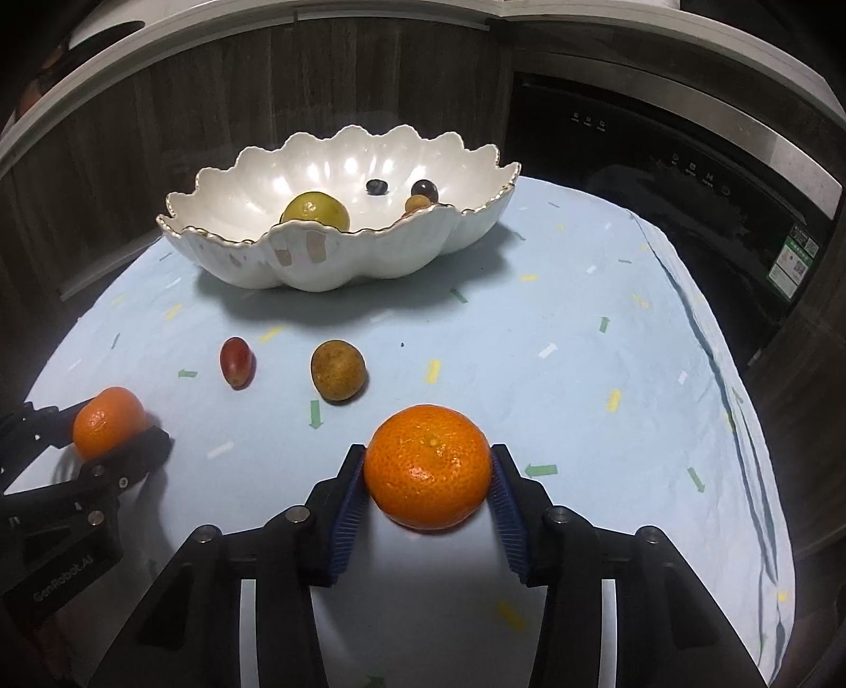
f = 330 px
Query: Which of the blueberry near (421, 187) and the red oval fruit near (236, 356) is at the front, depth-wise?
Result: the red oval fruit
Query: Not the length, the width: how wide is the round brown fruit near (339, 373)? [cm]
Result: 2.5 centimetres
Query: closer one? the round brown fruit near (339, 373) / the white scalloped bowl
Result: the round brown fruit
